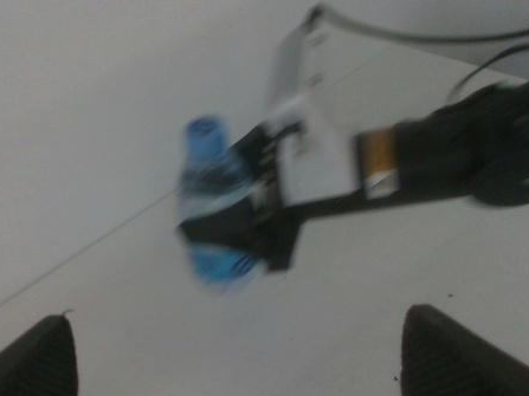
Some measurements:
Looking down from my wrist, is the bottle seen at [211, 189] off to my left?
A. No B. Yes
B

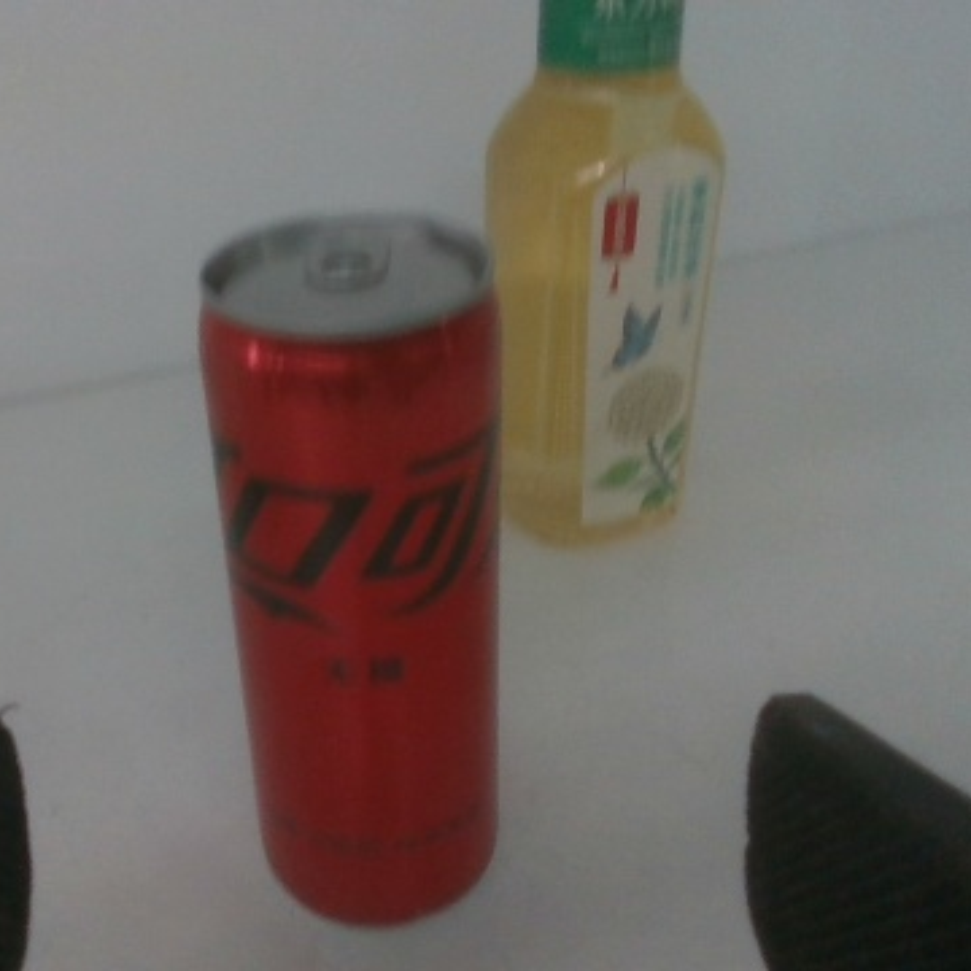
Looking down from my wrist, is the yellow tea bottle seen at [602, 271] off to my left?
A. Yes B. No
B

